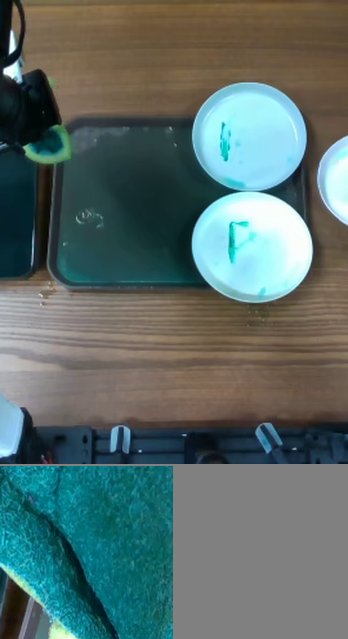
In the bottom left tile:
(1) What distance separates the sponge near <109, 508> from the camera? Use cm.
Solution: Around 8.7 cm.
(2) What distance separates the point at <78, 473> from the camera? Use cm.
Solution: Around 8.7 cm.
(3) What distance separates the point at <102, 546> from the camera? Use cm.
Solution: Around 8.8 cm.
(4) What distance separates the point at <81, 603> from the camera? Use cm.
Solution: Around 8.7 cm.
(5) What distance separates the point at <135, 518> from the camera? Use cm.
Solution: Around 8.7 cm.
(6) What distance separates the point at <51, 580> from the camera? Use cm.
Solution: Around 8.7 cm.
